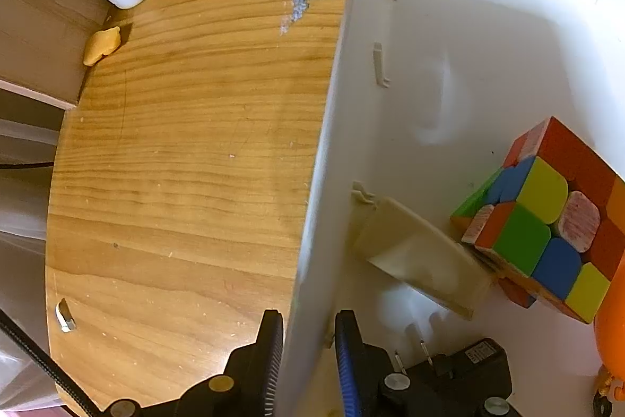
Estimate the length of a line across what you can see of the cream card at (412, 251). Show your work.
Physical span ≈ 2.8 cm
Opposite edges: (397, 280), (429, 223)
Apparent span = √((429 - 397)² + (280 - 223)²) = 65 px
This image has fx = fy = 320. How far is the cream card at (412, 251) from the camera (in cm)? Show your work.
Depth = focal length · physical span / apparent span = 320 · 2.8 / 65 = 13.8 cm
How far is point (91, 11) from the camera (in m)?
0.195
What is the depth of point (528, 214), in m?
0.099
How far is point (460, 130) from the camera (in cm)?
14.4
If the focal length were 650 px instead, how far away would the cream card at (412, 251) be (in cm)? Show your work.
Depth = focal length · physical span / apparent span = 650 · 2.8 / 65 = 28.0 cm
